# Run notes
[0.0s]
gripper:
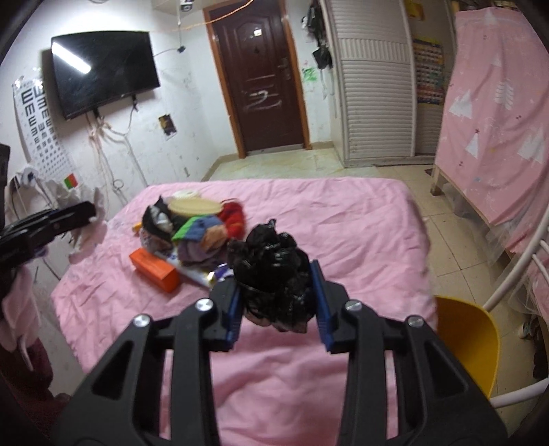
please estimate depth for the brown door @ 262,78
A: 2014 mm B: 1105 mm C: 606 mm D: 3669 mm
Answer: A
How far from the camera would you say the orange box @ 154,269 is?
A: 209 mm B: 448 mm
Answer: A
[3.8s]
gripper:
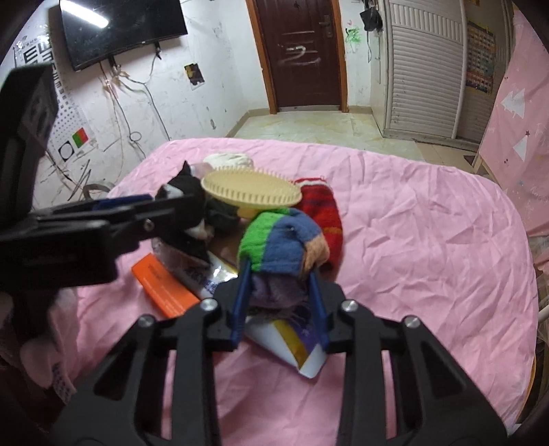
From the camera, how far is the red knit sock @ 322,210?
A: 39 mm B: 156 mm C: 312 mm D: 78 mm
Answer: B
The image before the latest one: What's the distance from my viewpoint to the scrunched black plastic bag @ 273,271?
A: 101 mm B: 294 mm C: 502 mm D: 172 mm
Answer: A
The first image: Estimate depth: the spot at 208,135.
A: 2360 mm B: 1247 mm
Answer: A
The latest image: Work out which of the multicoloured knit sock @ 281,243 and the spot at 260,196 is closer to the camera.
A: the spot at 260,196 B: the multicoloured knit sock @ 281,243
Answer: B
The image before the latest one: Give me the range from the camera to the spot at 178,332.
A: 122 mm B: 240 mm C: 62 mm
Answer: C
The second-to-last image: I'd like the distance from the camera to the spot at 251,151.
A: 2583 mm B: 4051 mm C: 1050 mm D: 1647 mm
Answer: A
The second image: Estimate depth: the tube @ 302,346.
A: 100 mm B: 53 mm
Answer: A
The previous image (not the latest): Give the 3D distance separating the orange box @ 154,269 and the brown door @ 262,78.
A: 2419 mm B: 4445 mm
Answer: A
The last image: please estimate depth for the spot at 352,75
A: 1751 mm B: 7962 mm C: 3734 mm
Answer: A
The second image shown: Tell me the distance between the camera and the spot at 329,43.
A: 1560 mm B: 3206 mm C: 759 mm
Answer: A
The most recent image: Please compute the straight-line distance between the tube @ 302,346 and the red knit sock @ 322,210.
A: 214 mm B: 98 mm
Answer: B
